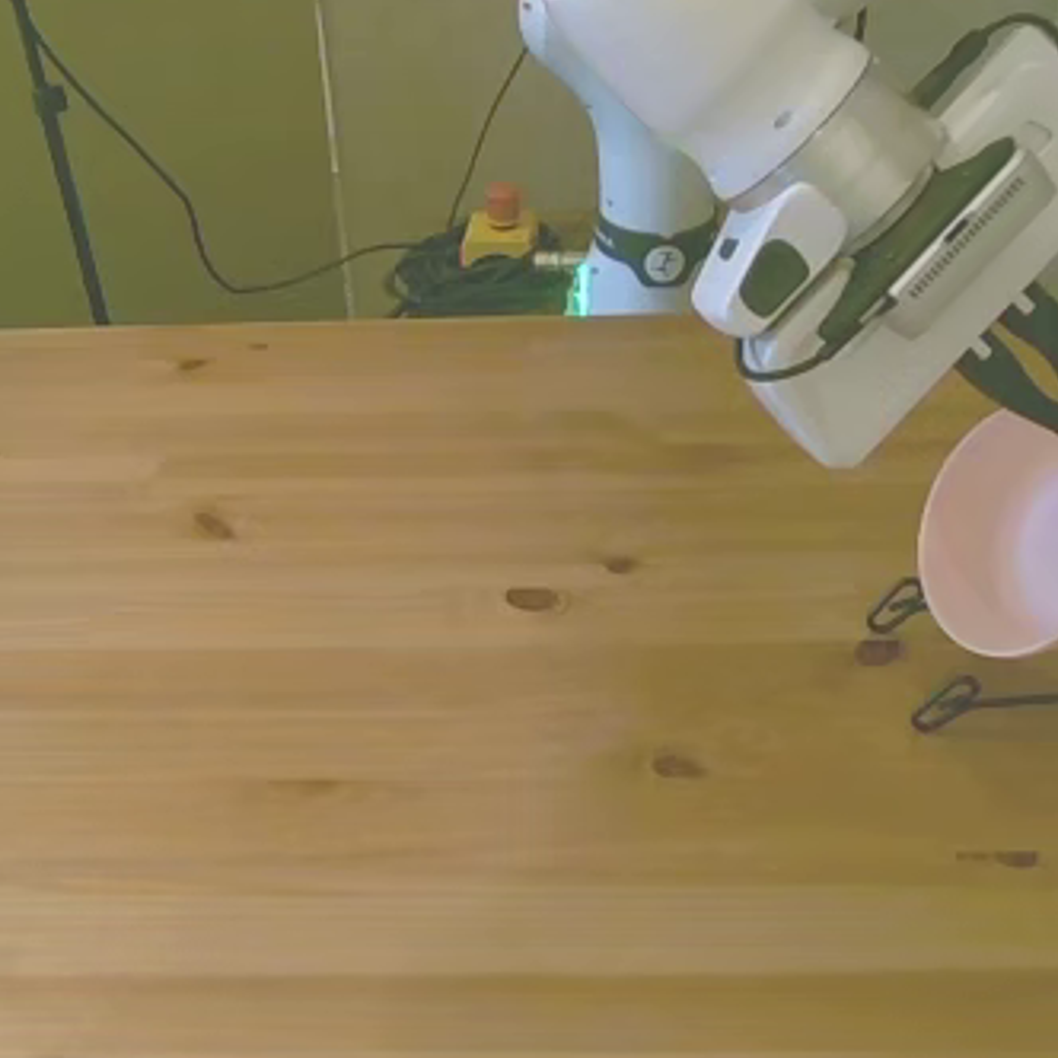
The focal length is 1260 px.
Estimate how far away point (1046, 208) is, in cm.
54.7
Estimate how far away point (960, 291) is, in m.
0.552
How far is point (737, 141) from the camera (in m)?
0.522
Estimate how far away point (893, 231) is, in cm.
53.3
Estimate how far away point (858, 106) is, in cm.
51.2
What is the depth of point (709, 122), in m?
0.521
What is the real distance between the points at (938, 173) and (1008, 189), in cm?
3.3
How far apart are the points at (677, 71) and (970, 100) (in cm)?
13.5
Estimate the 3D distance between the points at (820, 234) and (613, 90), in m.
0.106
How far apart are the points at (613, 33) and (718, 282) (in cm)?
11.9
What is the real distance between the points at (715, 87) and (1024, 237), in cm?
15.7
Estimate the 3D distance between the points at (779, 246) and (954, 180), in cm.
8.6
